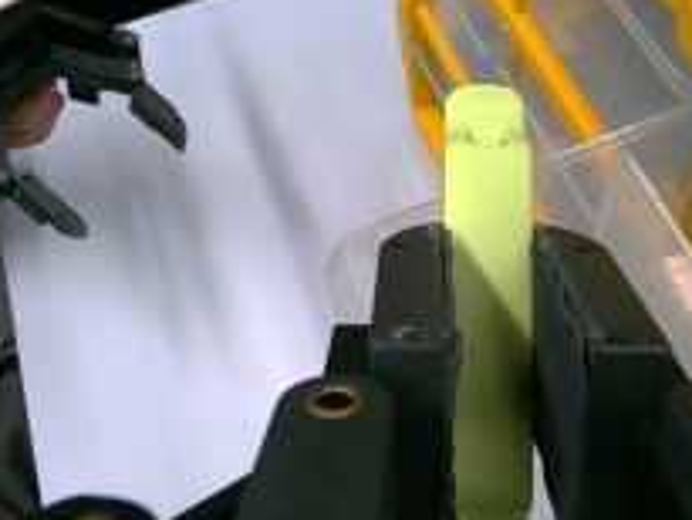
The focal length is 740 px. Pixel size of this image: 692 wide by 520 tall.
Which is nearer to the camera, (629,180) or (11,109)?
(629,180)

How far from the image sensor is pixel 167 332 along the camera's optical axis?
499mm

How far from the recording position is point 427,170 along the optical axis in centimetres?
53.3

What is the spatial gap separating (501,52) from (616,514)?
10.91 inches

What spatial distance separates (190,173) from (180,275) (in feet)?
0.279

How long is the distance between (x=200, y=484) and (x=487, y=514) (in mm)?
387

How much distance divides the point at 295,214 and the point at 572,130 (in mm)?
280

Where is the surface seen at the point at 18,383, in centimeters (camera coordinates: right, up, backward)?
(-25.2, -9.5, -60.0)

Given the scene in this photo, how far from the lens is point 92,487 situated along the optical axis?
0.456 metres

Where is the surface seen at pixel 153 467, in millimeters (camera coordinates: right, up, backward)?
(-113, -124, -457)

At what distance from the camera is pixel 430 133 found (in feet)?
1.715

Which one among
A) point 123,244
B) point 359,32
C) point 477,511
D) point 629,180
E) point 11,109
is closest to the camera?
point 477,511

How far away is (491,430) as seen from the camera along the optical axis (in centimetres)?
9.0

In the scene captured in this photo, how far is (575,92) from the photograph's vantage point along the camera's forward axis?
0.280 meters

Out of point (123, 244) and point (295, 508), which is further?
point (123, 244)

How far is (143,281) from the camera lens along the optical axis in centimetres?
52.1

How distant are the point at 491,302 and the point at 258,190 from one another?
1.519 feet

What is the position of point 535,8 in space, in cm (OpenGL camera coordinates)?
(7.7, 10.2, -28.9)

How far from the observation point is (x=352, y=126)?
56.1 centimetres

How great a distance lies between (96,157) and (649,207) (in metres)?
0.492

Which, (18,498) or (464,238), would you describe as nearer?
(464,238)

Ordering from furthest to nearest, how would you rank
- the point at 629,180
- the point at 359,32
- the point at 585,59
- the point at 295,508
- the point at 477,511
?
the point at 359,32 → the point at 585,59 → the point at 629,180 → the point at 477,511 → the point at 295,508

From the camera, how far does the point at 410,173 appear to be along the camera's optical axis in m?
0.534
